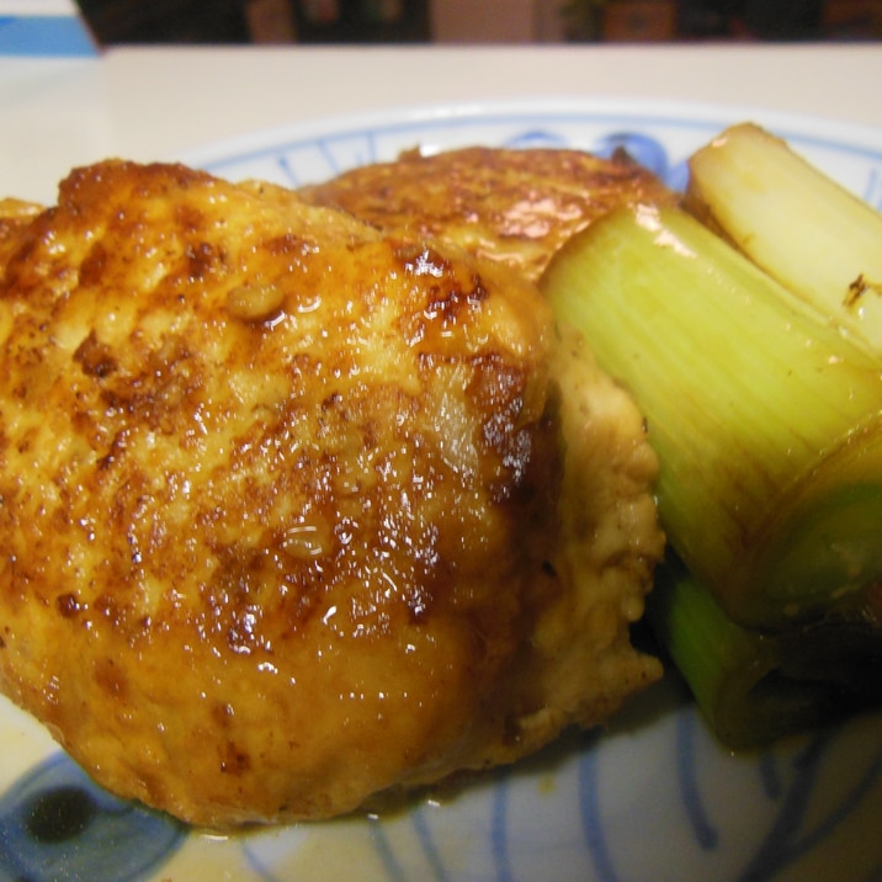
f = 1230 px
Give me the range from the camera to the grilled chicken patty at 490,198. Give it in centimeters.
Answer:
20.7
